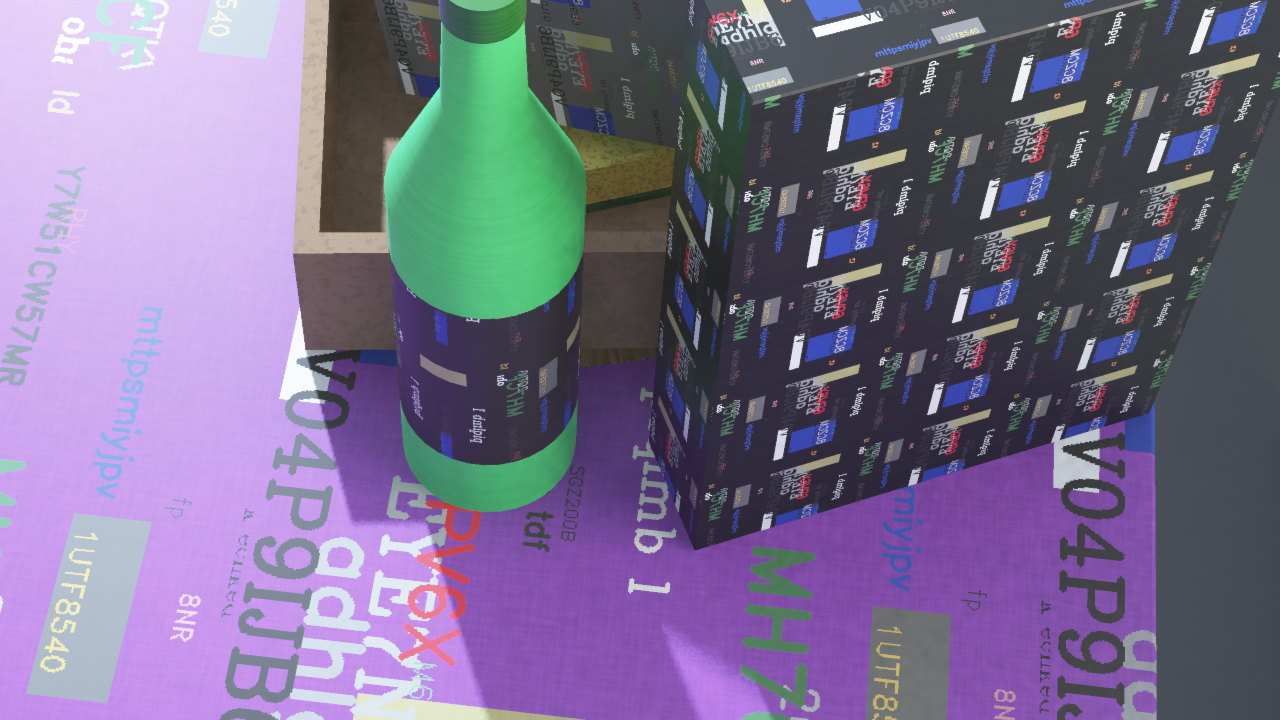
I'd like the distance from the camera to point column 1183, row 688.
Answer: 2.026 m
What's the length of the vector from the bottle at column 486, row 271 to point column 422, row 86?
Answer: 0.242 m
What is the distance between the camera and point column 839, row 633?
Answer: 1.043 m
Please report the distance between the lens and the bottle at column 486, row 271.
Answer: 0.915 m
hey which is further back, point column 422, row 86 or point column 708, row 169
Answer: point column 422, row 86
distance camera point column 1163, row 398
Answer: 2.179 m
